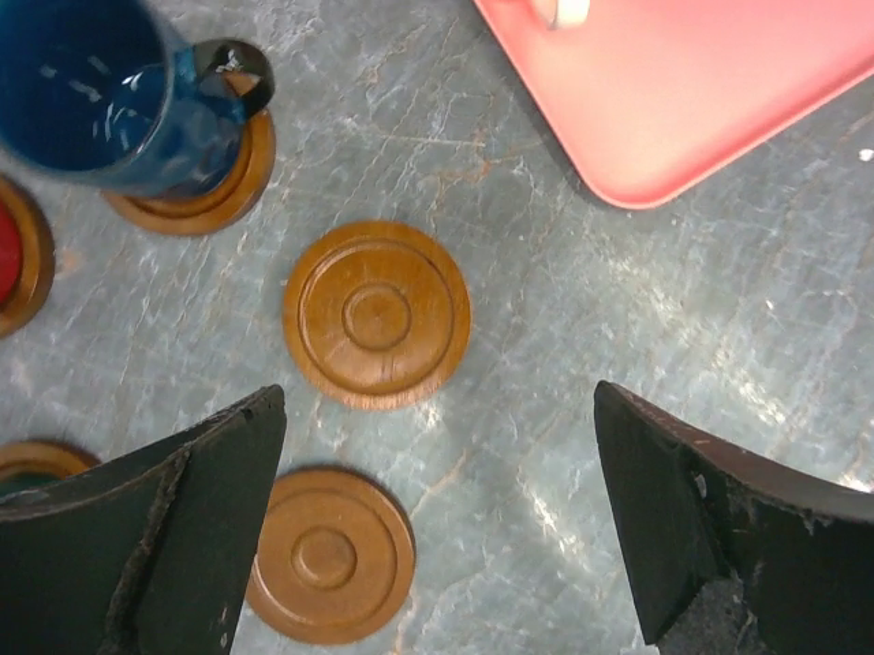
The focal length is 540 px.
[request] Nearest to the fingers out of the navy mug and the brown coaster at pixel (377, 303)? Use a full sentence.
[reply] Comparing the navy mug with the brown coaster at pixel (377, 303), the fingertips are nearer to the brown coaster.
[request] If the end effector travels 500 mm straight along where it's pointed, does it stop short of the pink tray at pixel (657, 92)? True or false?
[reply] False.
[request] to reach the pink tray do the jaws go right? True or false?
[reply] True.
